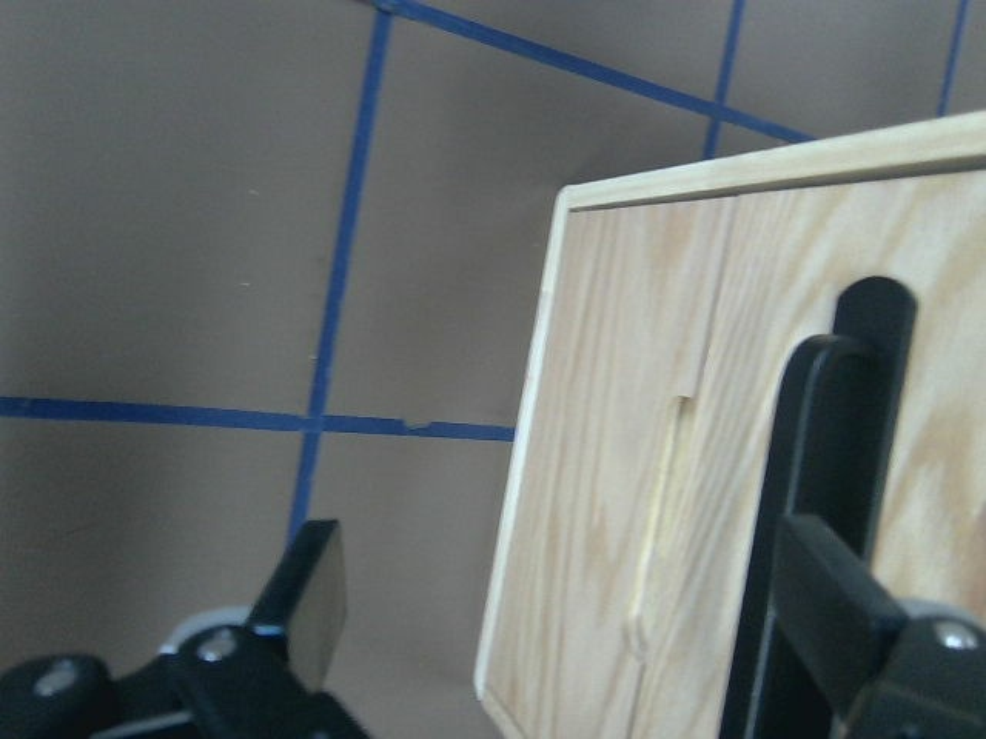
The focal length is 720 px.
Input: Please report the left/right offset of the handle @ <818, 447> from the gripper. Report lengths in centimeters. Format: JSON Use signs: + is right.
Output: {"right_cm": 8.4}
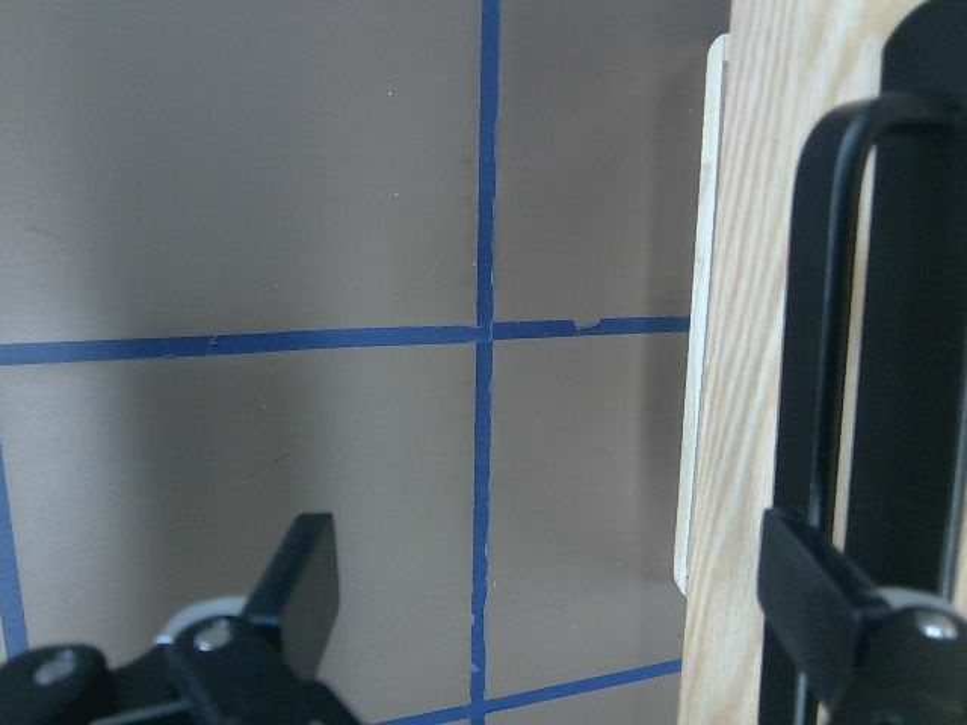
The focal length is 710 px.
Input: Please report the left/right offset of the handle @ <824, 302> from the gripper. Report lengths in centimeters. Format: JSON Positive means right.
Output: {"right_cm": 5.3}
